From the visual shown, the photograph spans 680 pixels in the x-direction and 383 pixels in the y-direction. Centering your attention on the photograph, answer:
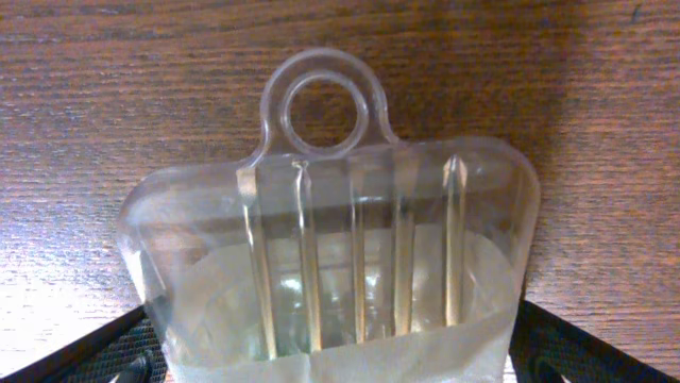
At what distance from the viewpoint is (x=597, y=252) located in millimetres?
91

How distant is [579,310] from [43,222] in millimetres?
150

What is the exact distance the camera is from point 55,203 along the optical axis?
0.296 feet

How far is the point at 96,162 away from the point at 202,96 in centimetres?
3.3

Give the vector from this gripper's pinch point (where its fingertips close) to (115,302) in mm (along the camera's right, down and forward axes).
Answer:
(-64, -2, 5)

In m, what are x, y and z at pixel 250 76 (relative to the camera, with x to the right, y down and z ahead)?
(-0.020, -0.026, 0.079)

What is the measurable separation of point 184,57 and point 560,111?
88mm

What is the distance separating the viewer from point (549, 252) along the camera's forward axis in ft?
0.299

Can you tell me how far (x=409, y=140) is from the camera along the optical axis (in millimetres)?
82

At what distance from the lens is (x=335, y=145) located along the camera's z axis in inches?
3.26

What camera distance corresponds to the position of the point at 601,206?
0.087m

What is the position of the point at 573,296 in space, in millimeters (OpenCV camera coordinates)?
(66, 29, 95)

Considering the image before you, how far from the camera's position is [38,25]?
0.254 ft

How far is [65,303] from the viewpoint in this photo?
3.93 inches

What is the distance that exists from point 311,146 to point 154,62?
41 millimetres

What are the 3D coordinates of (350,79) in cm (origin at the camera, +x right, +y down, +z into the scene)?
(0.3, -2.5, 7.9)

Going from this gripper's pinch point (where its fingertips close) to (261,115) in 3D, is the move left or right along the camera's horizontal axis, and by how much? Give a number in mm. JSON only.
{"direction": "left", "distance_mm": 18}

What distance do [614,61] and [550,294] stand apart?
0.061 m

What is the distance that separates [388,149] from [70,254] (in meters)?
0.091

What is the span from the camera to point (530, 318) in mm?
84

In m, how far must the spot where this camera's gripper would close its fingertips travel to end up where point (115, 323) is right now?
0.053

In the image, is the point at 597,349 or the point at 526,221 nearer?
the point at 597,349

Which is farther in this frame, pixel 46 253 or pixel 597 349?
pixel 46 253
